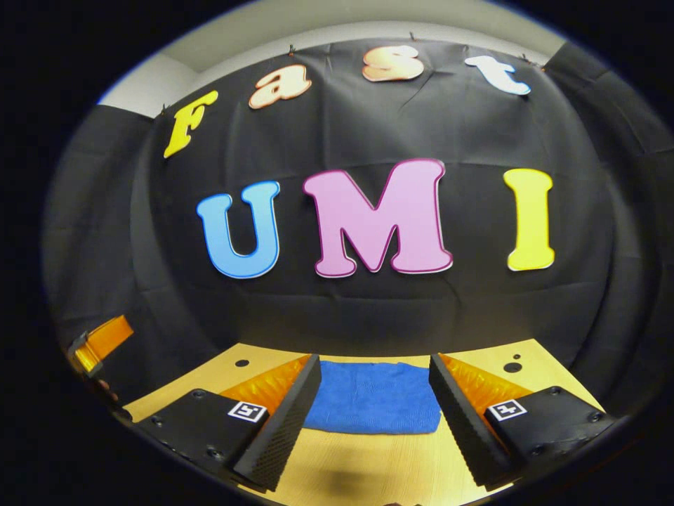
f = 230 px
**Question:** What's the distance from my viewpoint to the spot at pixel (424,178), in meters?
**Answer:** 0.49

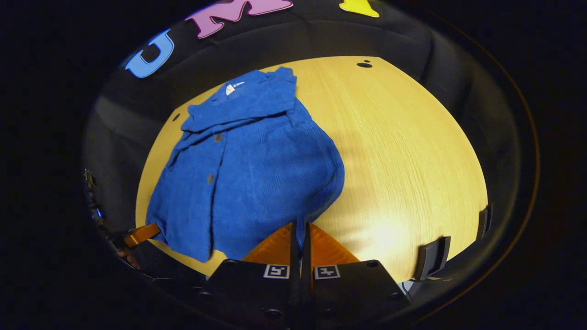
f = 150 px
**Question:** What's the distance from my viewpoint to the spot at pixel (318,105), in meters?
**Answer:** 0.28

